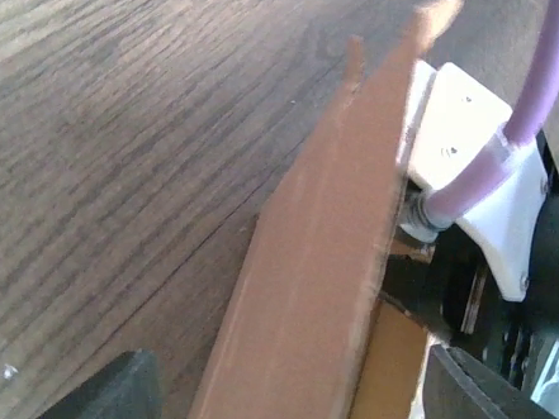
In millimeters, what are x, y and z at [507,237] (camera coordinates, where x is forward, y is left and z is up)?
(164, -76, -9)

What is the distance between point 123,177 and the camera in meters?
0.268

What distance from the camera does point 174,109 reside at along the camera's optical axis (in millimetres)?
287

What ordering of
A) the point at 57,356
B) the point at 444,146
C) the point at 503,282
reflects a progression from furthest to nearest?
the point at 57,356
the point at 503,282
the point at 444,146

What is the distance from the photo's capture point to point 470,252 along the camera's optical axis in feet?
0.597

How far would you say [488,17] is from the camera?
414mm

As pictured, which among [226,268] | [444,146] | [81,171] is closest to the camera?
[444,146]

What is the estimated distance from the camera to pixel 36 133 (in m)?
0.255

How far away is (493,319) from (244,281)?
0.413 ft

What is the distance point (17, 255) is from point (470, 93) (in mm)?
214

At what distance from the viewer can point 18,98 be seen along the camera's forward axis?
0.255 meters

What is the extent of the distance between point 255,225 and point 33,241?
11.6 centimetres

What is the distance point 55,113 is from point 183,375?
0.152 m

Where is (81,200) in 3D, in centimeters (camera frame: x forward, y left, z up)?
(25.7, 10.2, 0.5)

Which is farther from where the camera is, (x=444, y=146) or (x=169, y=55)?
(x=169, y=55)

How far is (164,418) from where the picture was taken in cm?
25.2

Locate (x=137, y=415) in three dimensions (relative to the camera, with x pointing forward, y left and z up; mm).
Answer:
(81, 23, -33)

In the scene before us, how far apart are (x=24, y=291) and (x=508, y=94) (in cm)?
37.8

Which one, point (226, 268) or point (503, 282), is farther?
point (226, 268)

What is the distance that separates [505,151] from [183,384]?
7.85 inches

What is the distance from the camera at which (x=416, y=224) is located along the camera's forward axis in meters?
0.159

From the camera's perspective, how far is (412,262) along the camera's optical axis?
0.195 metres

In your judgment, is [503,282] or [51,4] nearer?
[503,282]
